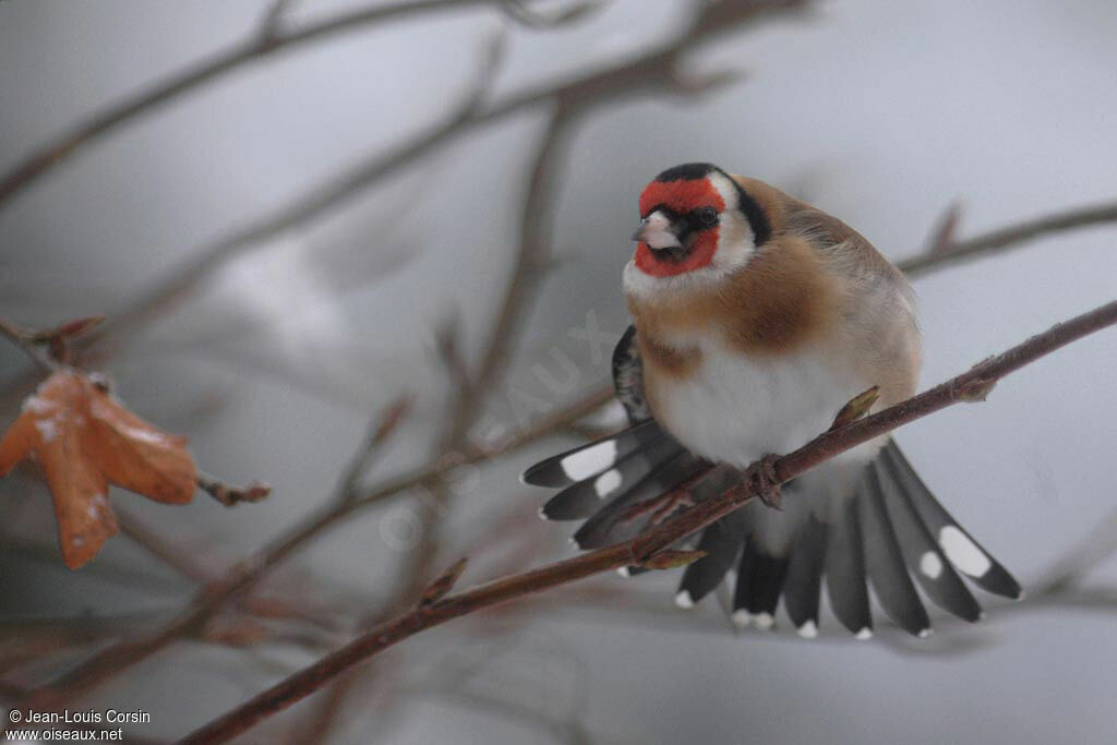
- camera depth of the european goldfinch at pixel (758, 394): 37.6 centimetres
